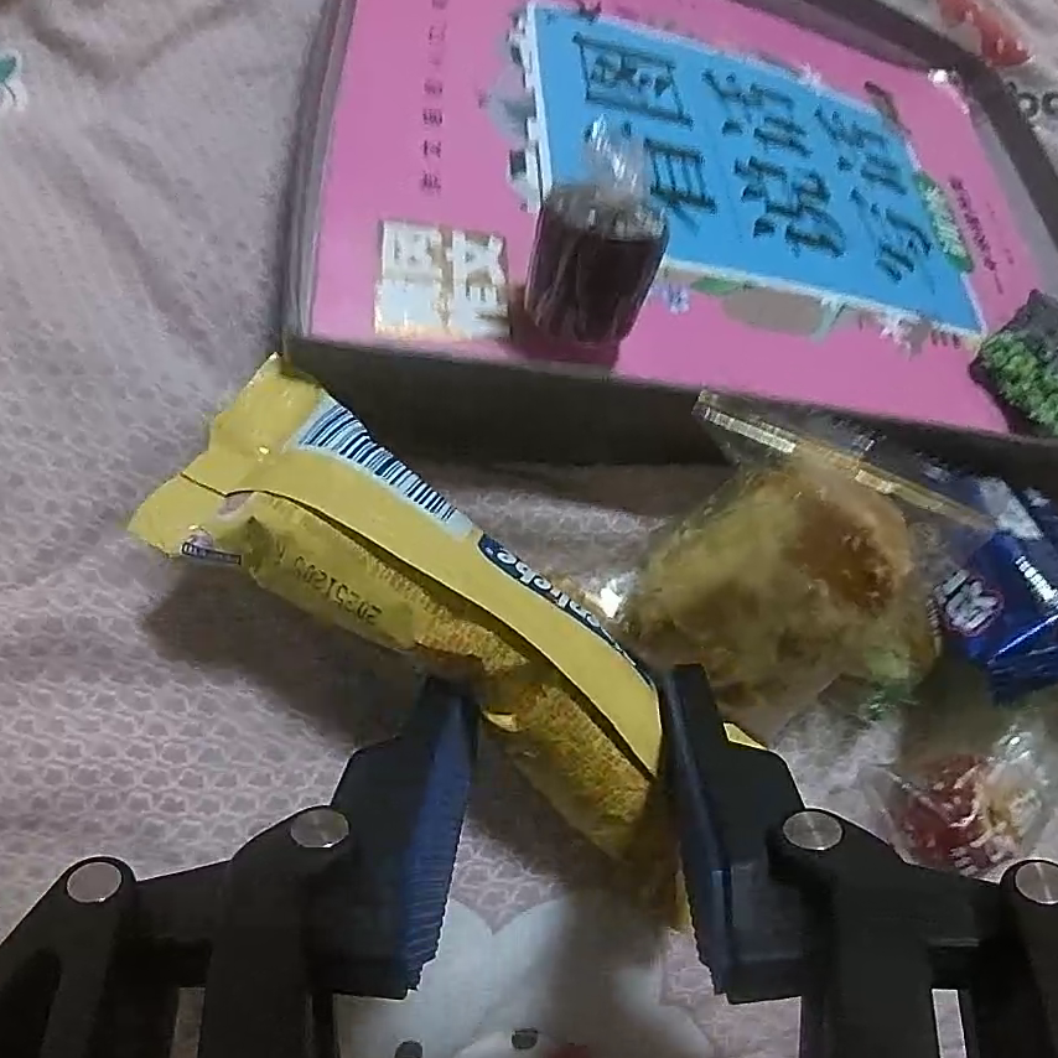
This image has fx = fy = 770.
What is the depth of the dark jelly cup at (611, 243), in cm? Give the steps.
Actual size ≈ 2.7 cm
Edges: (537, 226), (663, 256)
Size in pixels = √((663 − 537)² + (256 − 226)²) = 130 px
Depth = focal length × actual size ÷ size in pixels = 770 × 2.7 ÷ 130 = 16.0 cm
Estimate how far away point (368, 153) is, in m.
0.172
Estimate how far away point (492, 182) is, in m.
0.184
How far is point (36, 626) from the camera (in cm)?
10.6
